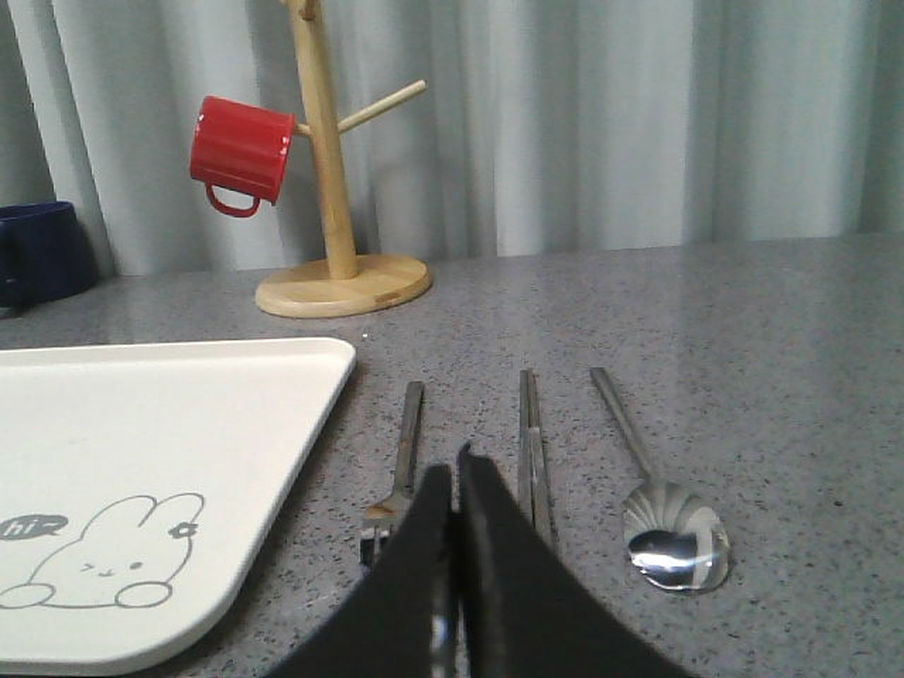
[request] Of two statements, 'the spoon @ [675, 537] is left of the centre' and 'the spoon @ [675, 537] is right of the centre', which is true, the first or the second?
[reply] The second
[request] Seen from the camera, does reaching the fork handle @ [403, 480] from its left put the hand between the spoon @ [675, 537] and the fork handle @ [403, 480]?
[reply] No
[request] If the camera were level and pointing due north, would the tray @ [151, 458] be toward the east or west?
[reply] West
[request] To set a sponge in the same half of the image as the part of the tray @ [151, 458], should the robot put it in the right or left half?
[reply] Left
